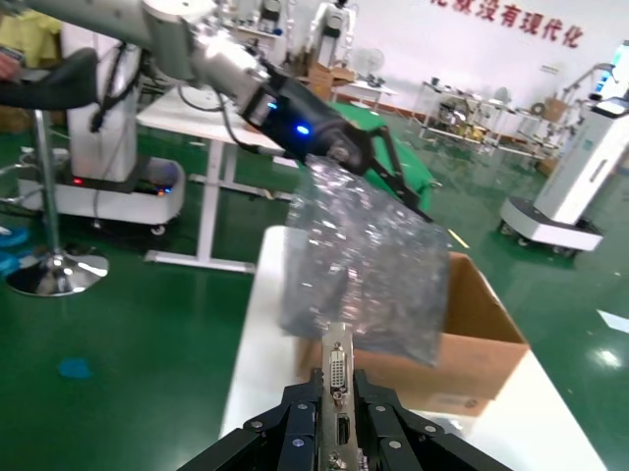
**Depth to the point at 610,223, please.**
Approximately 442 cm.

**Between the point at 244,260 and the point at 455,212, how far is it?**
218 cm or so.

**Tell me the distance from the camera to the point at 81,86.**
Roughly 128 cm from the viewpoint.

